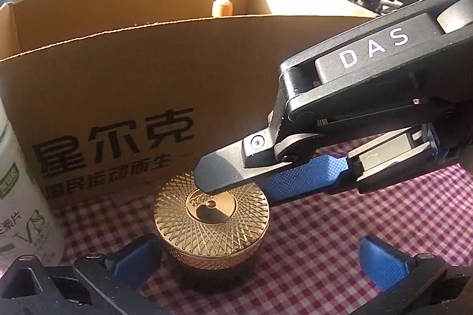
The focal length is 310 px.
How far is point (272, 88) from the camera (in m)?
0.196
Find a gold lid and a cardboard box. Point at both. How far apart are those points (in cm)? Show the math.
Gold lid: at (217, 231), depth ≈ 12.3 cm
Cardboard box: at (118, 80), depth ≈ 14.0 cm
Difference in the image plane ≈ 8.7 cm
Depth difference = 14.0 - 12.3 = 1.7 cm
Straight-line distance = √(difference in the image plane² + depth difference²) = √(8.7² + 1.7²) = 8.9 cm
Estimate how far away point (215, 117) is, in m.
0.189
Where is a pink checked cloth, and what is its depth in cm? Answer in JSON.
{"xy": [309, 277], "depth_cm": 16.9}
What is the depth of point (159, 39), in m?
0.137
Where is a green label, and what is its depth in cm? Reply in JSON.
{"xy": [10, 179], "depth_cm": 10.1}
